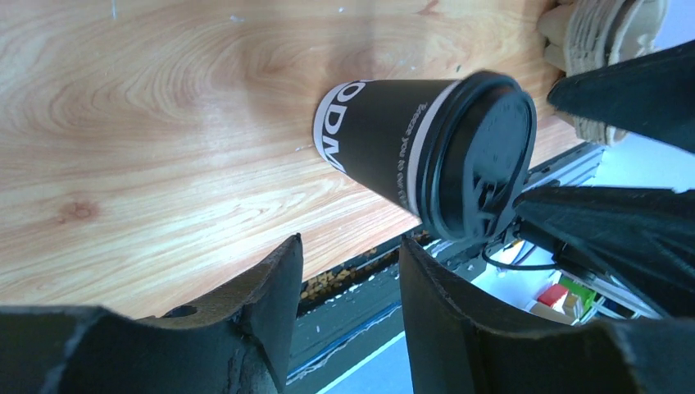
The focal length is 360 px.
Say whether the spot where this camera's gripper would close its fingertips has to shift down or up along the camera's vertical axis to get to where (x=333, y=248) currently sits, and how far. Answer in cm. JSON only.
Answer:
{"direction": "down", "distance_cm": 2.4}

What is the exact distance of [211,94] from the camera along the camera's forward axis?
193 millimetres

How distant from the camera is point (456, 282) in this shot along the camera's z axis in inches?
3.72

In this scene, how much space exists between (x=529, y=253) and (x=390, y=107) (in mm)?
544

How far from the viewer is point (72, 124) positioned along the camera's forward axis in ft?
0.524

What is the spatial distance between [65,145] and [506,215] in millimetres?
216

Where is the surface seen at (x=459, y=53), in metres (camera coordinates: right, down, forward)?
(0.092, -0.128, 0.308)

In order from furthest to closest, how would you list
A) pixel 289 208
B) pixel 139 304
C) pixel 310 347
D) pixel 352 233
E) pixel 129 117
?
1. pixel 310 347
2. pixel 352 233
3. pixel 289 208
4. pixel 139 304
5. pixel 129 117

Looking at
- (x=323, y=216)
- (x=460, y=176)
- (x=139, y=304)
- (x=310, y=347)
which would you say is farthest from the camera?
(x=310, y=347)

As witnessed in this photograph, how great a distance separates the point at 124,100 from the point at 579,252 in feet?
1.626

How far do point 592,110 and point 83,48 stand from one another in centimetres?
21.6

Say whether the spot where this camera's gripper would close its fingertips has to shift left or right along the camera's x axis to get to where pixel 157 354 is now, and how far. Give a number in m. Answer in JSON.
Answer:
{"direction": "left", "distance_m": 0.022}

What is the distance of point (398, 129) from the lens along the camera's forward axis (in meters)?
0.172

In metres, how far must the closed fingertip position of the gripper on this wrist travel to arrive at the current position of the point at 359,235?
0.172

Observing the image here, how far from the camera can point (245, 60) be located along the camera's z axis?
0.196 m

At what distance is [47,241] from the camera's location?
0.171 m

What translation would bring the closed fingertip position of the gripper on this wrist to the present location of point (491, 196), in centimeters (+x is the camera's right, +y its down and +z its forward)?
(6.7, -1.9, 2.0)

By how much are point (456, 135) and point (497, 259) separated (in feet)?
1.543

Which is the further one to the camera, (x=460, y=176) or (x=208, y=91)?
(x=208, y=91)

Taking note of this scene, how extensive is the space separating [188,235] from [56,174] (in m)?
0.073

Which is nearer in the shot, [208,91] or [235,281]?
[235,281]

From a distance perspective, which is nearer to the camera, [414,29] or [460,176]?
[460,176]

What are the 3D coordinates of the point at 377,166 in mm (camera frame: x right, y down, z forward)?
(12, -18, 186)

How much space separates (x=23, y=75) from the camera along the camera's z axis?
14.4 centimetres

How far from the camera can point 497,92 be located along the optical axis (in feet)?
0.498

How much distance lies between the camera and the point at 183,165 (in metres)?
0.198

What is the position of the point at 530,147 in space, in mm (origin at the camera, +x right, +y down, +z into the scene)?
(92, -27, 183)
